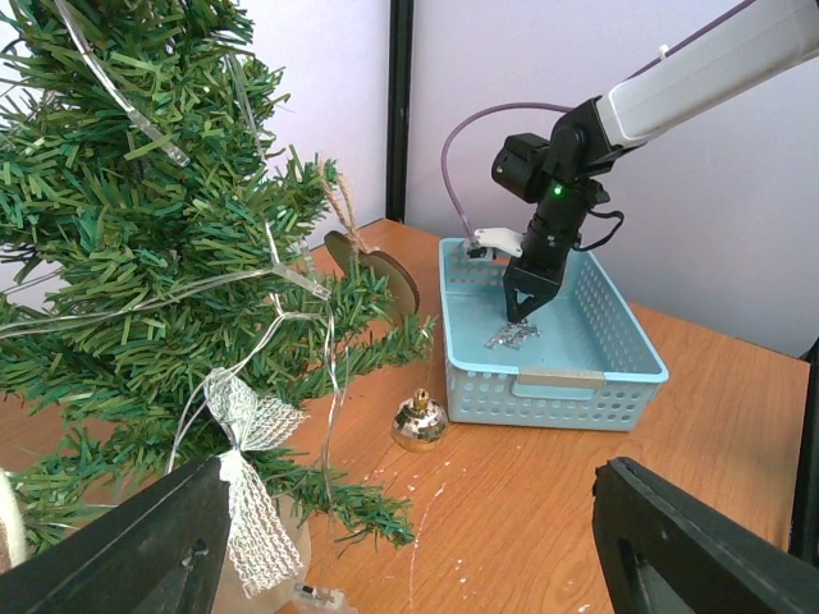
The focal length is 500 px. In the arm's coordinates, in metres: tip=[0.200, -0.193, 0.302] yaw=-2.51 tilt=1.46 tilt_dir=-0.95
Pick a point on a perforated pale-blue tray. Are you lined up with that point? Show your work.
Perforated pale-blue tray: pixel (602, 395)
Where the gripper would land, going straight down: below the picture
Gap right in the picture ≈ 0.190 m
Gap up in the picture ≈ 0.298 m
Picture right, in the arm's axes = (cos(yaw), sin(yaw)) = (cos(-2.51), sin(-2.51)) = (-0.807, -0.590)
Picture up, in the arm's axes = (-sin(yaw), cos(yaw)) = (0.590, -0.807)
Move = gap right * picture right + gap up * picture up = 0.190 * (-0.807, -0.590) + 0.298 * (0.590, -0.807) = (0.022, -0.353) m
New position = tip + move = (0.200, -0.193) + (0.022, -0.353) = (0.222, -0.546) m
Distance to move = sqrt(0.022^2 + (-0.353)^2) = 0.354 m
Lined up (within 0.02 m)? 0.354 >= 0.02, so no
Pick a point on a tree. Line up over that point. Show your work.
Tree: pixel (174, 229)
Where the gripper would land, going straight down: below the picture
Gap right in the picture ≈ -0.103 m
Gap up in the picture ≈ 0.141 m
Picture right, in the arm's axes = (cos(yaw), sin(yaw)) = (cos(-2.51), sin(-2.51)) = (-0.807, -0.590)
Picture up, in the arm's axes = (-sin(yaw), cos(yaw)) = (0.590, -0.807)
Move = gap right * picture right + gap up * picture up = -0.103 * (-0.807, -0.590) + 0.141 * (0.590, -0.807) = (0.166, -0.053) m
New position = tip + move = (0.200, -0.193) + (0.166, -0.053) = (0.366, -0.246) m
Distance to move = sqrt(0.166^2 + (-0.053)^2) = 0.174 m
Lined up already (within 0.02 m)? 0.174 >= 0.02, so no
